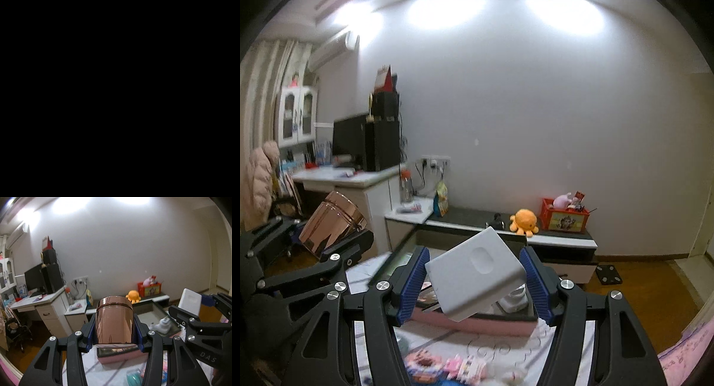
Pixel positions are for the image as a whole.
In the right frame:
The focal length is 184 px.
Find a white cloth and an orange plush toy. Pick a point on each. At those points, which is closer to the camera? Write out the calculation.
White cloth: at (506, 347), depth ≈ 21.0 cm
Orange plush toy: at (523, 221), depth ≈ 108.7 cm
Compare the depths: 21.0 < 108.7
Answer: white cloth
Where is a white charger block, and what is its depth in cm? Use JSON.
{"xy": [475, 274], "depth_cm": 9.0}
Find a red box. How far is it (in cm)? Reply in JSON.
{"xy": [564, 218], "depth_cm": 111.1}
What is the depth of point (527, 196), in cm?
132.7
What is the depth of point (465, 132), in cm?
124.0
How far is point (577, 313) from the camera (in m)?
0.052
